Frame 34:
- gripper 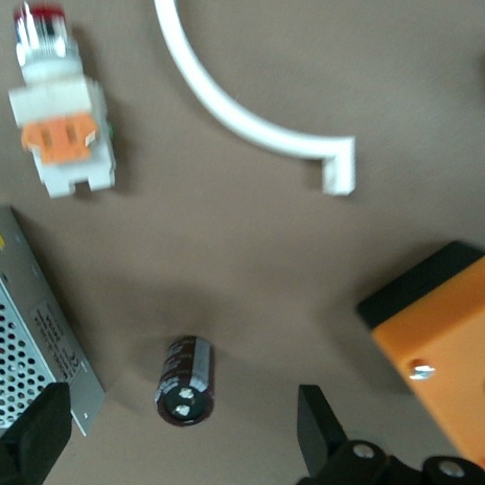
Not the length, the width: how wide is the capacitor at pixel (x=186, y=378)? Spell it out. three centimetres
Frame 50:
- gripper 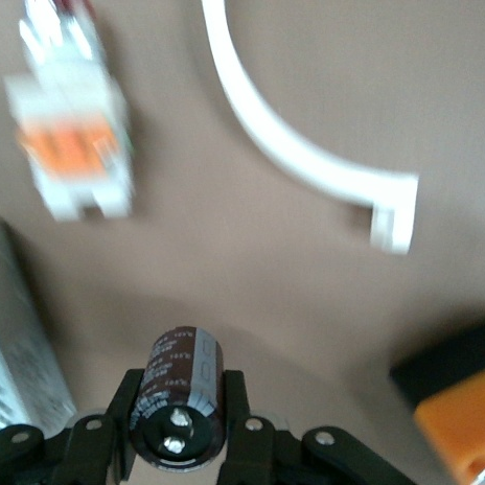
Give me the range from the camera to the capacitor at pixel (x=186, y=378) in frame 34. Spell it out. twenty centimetres
